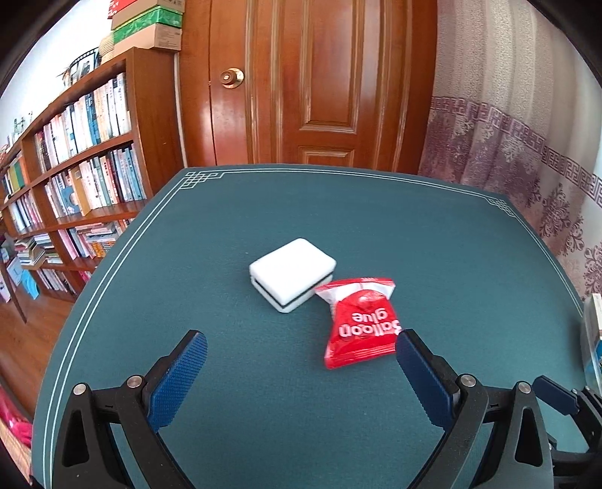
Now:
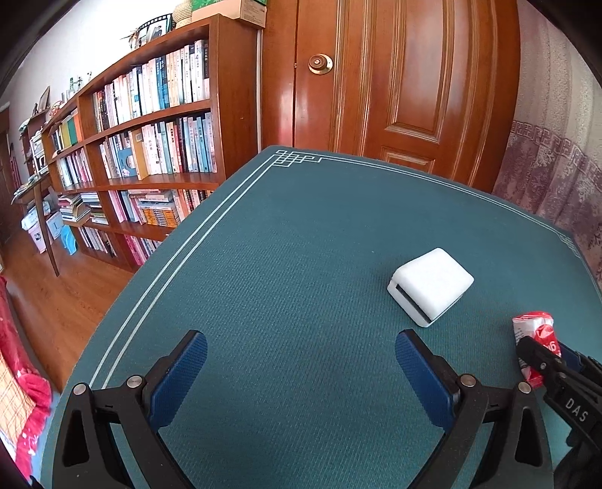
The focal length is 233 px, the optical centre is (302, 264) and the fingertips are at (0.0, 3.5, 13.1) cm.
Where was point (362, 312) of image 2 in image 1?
[229, 306]
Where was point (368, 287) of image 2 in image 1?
[237, 284]
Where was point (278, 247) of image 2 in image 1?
[172, 262]
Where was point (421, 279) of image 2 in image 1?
[272, 270]
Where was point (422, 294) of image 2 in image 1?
[271, 284]
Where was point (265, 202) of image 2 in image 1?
[170, 224]
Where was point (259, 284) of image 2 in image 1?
[154, 296]
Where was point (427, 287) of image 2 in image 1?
[277, 276]
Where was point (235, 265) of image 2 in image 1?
[140, 284]
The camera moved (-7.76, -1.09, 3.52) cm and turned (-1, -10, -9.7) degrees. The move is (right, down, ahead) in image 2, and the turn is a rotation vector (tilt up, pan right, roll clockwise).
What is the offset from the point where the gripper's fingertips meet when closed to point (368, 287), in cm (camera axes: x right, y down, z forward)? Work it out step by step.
Match in image 1: (237, 284)
Lens distortion: small
Without the rotation = (237, 284) rotated by (1, 10, 9.7) degrees = (277, 272)
Shift in x = 277 - 368 = -91 px
Pixels from centre = 277 - 302 = -25 px
Depth = (focal length * move right - pixels from centre * move ahead) / shift = (233 * (-7.76) - (-25) * 3.52) / (-91) = (-1808.08 - (-88)) / (-91) = -1720.08 / (-91) = 18.9 cm
Right of the camera ~ 5.5 cm
Down from the camera ~ 1.9 cm
Offset = (right, down, depth) - fingertips = (5.5, 1.9, 18.9) - (0.0, 3.5, 13.1) = (5.5, -1.6, 5.8) cm
Would the fingertips close on that exact spot? no
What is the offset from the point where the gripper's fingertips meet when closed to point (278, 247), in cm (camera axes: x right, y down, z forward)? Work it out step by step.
Match in image 1: (172, 262)
Lens distortion: too large to triangulate
Estimated depth ~ 21.1 cm
Right of the camera = (x - centre x) * depth / focal length = (278 - 302) * 21.1 / 233 = -2.2 cm
Down from the camera = (y - centre y) * depth / focal length = (247 - 264) * 21.1 / 233 = -1.5 cm
Offset = (right, down, depth) - fingertips = (-2.2, -1.5, 21.1) - (0.0, 3.5, 13.1) = (-2.2, -5.0, 8.0) cm
Would the fingertips close on that exact spot? no
